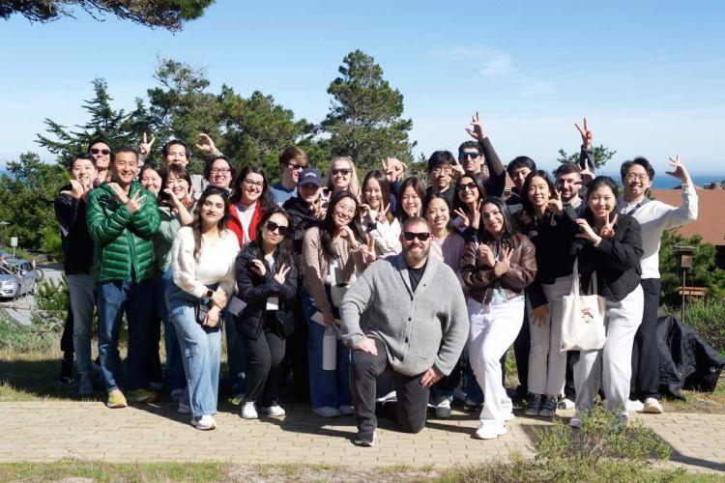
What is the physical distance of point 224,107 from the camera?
129ft

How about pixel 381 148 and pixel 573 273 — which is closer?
pixel 573 273

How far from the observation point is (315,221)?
650 cm

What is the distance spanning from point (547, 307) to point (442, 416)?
1279 mm

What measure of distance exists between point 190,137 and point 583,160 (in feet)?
110

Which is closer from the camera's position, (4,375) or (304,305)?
(304,305)

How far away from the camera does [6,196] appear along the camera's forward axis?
4309 cm

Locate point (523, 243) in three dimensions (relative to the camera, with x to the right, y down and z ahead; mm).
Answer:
(1290, 19, 6062)

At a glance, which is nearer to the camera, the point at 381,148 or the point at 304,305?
the point at 304,305

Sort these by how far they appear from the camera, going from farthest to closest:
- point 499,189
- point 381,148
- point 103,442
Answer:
point 381,148, point 499,189, point 103,442

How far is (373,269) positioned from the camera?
19.3 ft

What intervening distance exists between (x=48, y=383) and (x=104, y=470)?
2898 mm

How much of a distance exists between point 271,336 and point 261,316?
21 cm

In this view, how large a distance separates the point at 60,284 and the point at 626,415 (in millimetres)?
8767

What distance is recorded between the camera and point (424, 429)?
19.9ft

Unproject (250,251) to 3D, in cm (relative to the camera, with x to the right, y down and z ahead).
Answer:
(-92, 8, 621)

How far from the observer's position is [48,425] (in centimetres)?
603

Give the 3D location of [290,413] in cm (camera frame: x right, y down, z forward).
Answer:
(-62, 148, 650)

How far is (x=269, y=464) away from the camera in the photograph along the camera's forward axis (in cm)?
516

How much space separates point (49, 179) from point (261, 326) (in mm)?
41370

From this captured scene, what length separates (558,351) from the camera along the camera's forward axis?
6.34 metres

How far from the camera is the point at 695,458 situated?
5.46 metres

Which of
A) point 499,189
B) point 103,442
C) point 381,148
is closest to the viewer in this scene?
point 103,442
